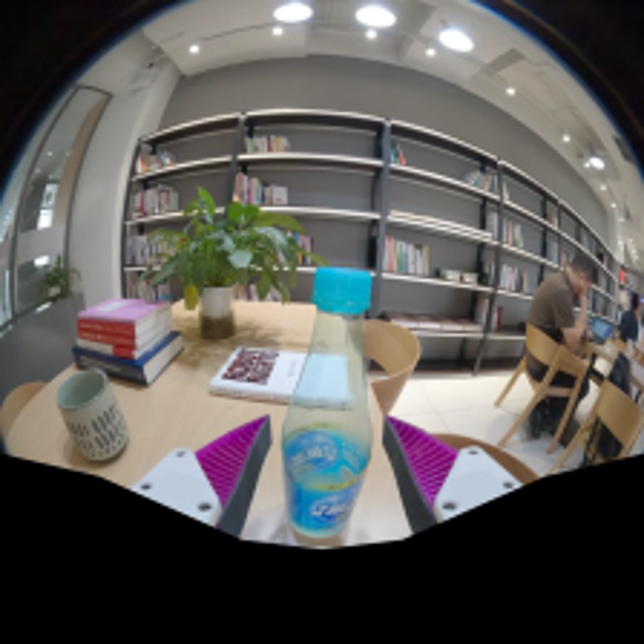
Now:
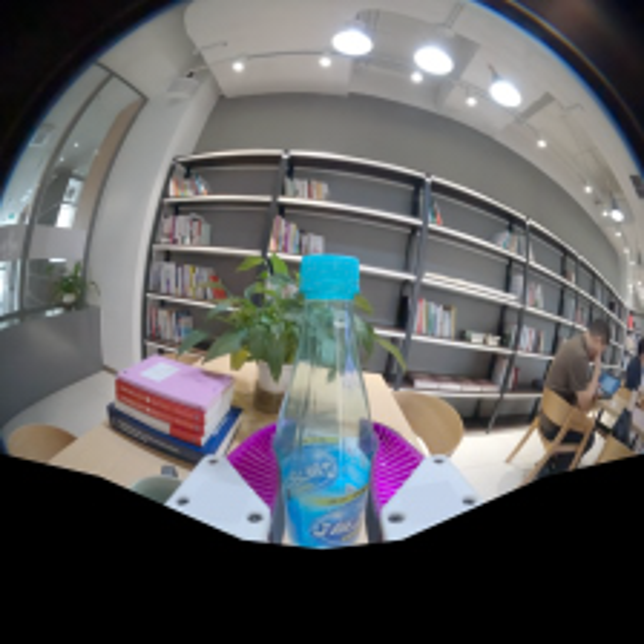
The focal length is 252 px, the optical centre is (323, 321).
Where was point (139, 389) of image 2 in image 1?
[92, 320]
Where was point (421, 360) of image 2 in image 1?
[394, 299]
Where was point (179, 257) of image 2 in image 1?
[151, 227]
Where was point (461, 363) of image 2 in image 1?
[439, 302]
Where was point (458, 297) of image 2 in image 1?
[430, 236]
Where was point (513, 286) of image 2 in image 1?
[488, 225]
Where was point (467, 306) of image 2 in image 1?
[440, 244]
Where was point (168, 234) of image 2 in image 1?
[138, 208]
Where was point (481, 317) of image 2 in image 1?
[457, 256]
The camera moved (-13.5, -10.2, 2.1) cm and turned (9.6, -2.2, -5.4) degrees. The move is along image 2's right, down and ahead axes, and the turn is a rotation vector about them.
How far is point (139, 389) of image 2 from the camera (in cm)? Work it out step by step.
Same point in image 1: (92, 320)
Lens distortion: too large to triangulate
Depth by eye ≈ 32.7 cm
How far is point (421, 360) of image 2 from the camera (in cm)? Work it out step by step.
Same point in image 1: (394, 299)
Lens distortion: too large to triangulate
Depth by eye ≈ 208.3 cm
